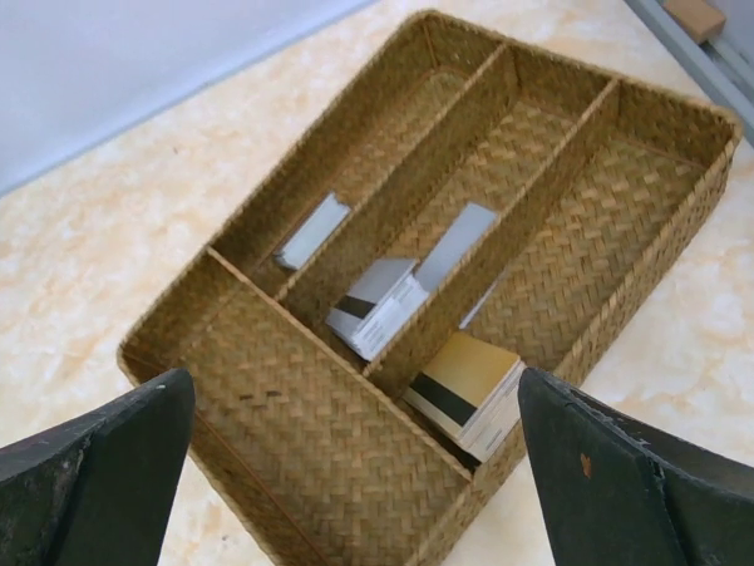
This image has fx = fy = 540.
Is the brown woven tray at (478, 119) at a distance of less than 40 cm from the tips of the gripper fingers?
Yes.

